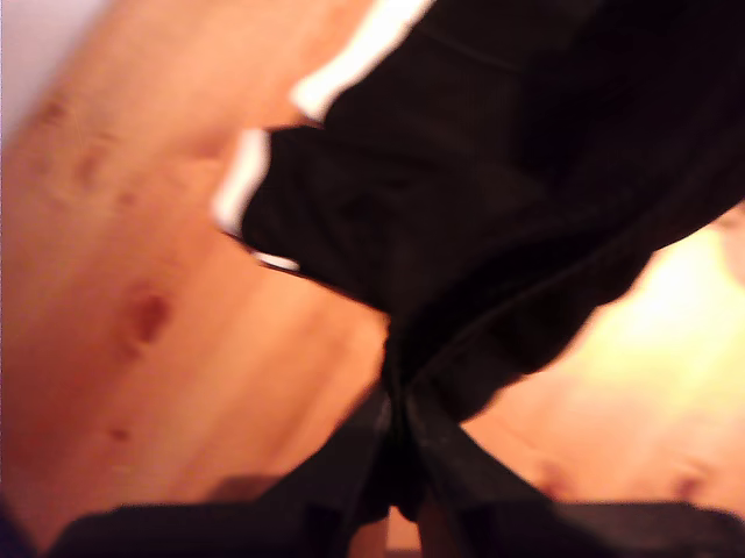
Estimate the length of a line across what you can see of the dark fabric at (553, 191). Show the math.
Physical size ≈ 26.1 cm
Endpoints: (414, 27), (630, 282)
Size in the image = √((630 - 414)² + (282 - 27)²) = 334 px
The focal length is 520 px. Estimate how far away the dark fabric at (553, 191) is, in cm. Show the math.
Depth = focal length × physical size / size in the image = 520 × 26.1 / 334 = 40.6 cm
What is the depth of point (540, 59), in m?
0.403
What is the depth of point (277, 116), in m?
0.440
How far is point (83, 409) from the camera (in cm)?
43.6
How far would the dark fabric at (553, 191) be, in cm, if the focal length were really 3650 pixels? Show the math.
Depth = focal length × physical size / size in the image = 3650 × 26.1 / 334 = 285.2 cm
